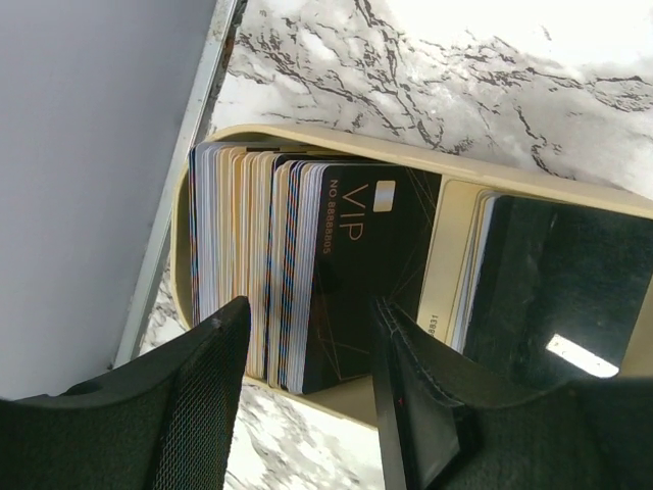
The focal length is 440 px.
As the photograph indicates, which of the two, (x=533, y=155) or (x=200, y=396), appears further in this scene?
(x=533, y=155)

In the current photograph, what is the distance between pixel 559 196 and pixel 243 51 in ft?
0.458

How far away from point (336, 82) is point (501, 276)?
99mm

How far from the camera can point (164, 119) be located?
231 millimetres

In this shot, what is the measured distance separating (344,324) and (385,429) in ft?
0.175

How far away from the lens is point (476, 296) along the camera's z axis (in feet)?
0.560

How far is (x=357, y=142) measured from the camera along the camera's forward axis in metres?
0.146

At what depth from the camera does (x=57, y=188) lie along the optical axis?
0.200 m

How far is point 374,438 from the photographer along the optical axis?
217 millimetres

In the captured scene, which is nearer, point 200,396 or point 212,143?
point 200,396

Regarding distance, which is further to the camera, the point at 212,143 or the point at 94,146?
the point at 94,146

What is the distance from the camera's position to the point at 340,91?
0.178m

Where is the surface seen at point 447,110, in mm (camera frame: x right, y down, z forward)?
(45, -50, 165)

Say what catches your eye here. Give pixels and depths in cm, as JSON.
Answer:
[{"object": "tray", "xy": [548, 189], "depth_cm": 12.0}, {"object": "packed cards", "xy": [302, 255], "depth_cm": 14.8}]

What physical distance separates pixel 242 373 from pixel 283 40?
5.18 inches

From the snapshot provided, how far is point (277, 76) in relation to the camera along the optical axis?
0.186m

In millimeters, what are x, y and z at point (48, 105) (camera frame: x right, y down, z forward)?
(-110, -55, 175)

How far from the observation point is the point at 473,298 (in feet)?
0.562
